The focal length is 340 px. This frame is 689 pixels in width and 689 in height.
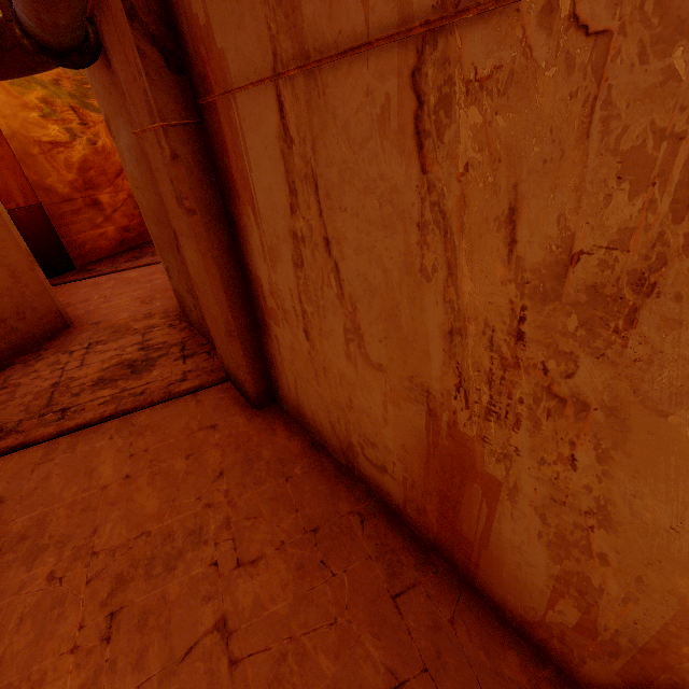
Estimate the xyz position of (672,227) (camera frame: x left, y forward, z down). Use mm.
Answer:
(-850, 894, -303)

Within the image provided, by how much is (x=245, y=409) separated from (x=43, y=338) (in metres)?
5.06

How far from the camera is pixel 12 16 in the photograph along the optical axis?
10.5ft

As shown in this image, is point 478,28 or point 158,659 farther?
point 158,659

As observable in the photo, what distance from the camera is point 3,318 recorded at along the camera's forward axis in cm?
594

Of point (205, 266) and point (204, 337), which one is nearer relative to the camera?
point (205, 266)

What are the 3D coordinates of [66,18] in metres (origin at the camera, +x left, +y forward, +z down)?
(2.12, 2.62, -2.48)

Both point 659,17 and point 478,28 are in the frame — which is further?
point 478,28

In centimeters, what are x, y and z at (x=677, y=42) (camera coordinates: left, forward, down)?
(-74, 76, -67)

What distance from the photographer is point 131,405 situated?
4.58m

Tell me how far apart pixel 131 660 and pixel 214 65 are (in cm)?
402

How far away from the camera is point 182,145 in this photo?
109 inches

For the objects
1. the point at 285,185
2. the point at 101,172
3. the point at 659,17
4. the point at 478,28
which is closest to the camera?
the point at 659,17

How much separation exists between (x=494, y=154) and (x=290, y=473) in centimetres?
320

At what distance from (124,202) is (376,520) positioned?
13099 millimetres

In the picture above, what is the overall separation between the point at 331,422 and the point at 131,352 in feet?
14.3

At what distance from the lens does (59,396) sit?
4.98 metres

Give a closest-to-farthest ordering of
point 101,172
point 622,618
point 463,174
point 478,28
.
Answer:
point 478,28
point 463,174
point 622,618
point 101,172

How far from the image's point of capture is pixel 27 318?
6.26 metres

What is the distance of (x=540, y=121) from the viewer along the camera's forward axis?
1.02 metres

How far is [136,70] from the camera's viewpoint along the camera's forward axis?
2.61 m

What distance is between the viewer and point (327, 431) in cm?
344

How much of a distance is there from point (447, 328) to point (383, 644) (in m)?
2.15
